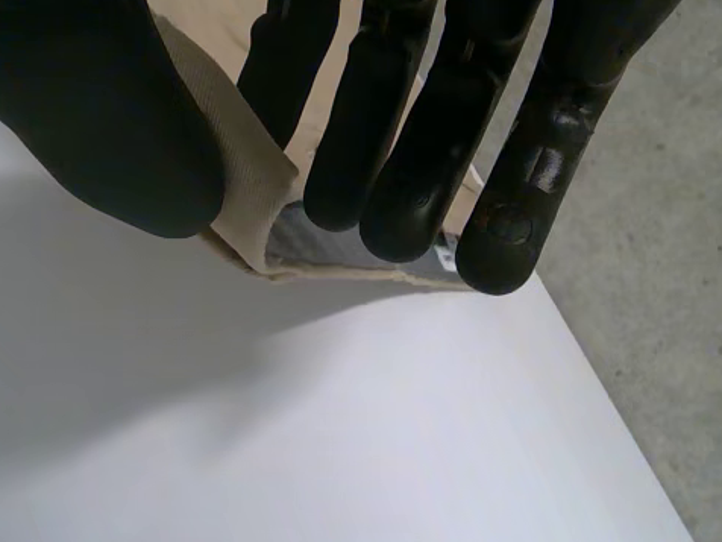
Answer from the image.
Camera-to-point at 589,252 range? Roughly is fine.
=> 56 centimetres
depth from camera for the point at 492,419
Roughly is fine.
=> 34 centimetres
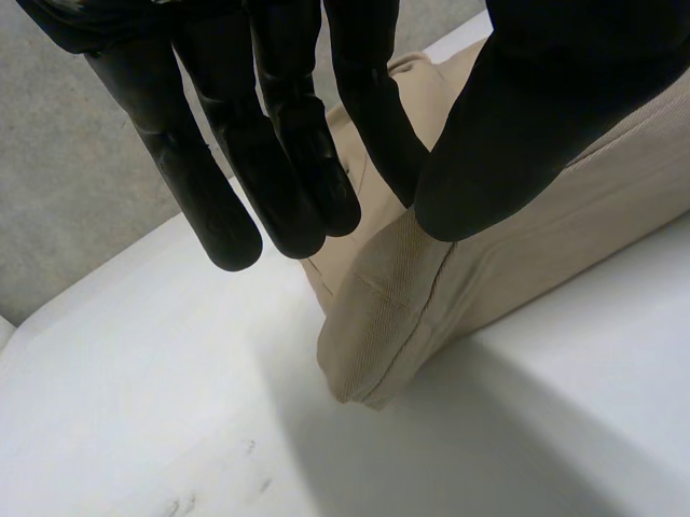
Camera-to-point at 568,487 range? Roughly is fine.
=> 13 centimetres
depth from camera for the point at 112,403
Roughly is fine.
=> 29 centimetres
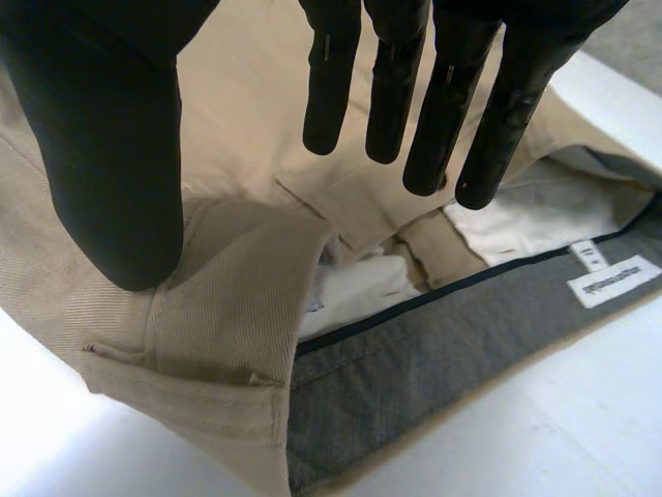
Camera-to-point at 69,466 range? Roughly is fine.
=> 21 centimetres
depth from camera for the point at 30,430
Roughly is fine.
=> 21 centimetres
